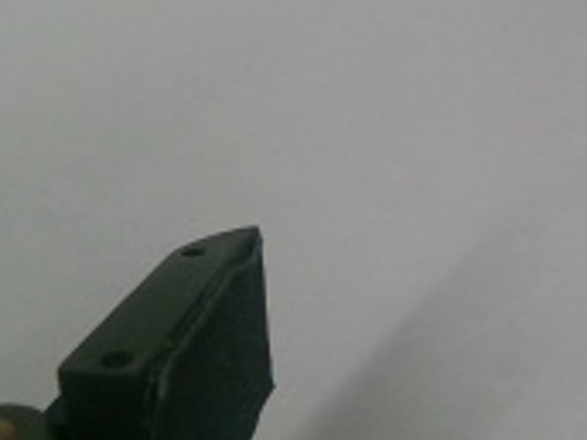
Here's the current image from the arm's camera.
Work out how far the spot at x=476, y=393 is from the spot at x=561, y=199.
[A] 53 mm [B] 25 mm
[A]

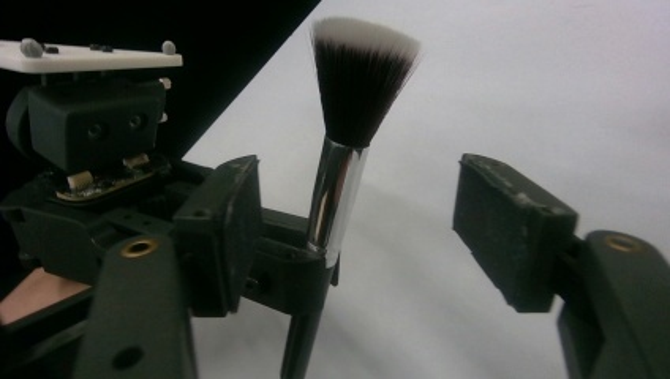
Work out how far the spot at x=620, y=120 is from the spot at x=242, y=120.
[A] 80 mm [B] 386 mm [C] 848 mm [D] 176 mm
[B]

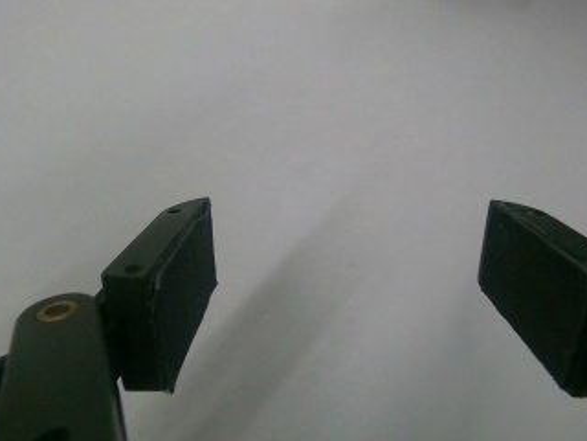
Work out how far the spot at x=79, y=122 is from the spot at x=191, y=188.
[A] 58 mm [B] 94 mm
[A]

